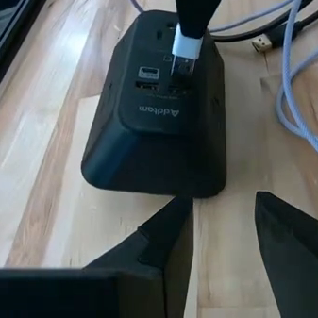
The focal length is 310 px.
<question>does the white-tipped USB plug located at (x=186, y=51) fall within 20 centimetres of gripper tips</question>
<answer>yes</answer>
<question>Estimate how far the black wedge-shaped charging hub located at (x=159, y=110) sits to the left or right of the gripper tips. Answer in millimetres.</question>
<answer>left: 30 millimetres</answer>
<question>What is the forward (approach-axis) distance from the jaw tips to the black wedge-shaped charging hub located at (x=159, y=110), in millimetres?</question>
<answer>62 millimetres</answer>
